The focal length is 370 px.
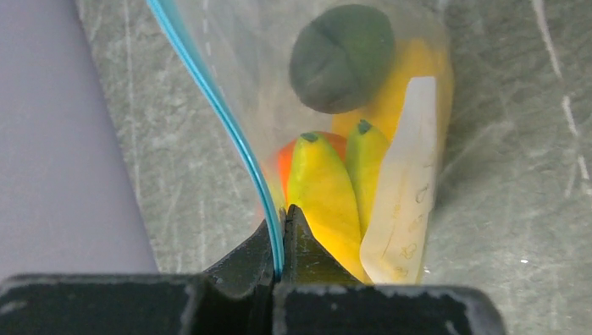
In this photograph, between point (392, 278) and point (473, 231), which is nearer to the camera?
point (392, 278)

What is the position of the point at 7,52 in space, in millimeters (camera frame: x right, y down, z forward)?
(-360, -144, 459)

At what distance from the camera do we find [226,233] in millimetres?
436

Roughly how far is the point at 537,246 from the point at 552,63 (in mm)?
131

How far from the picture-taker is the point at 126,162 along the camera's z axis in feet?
1.703

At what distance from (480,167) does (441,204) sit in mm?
43

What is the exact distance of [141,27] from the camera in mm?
453

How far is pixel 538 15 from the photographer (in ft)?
0.787

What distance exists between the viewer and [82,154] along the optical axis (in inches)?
19.78

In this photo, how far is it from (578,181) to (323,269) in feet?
0.811

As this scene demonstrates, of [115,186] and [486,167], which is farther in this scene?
[115,186]

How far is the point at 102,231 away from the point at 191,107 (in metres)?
0.222

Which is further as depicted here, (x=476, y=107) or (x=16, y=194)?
(x=16, y=194)

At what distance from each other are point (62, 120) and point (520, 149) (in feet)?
1.744

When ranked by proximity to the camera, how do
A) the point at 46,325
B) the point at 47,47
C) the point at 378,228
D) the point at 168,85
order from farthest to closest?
1. the point at 47,47
2. the point at 168,85
3. the point at 378,228
4. the point at 46,325

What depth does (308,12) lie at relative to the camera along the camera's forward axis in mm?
328

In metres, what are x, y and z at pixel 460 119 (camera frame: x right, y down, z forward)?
(0.126, -0.037, 0.278)

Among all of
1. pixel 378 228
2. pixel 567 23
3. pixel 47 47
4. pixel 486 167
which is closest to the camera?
pixel 378 228

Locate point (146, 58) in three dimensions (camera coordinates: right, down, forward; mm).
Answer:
(-185, -135, 456)

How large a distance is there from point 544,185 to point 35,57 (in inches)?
23.25

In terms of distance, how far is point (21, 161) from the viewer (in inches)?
17.45

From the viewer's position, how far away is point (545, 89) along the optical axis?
0.245 metres

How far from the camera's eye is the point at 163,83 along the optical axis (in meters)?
0.449
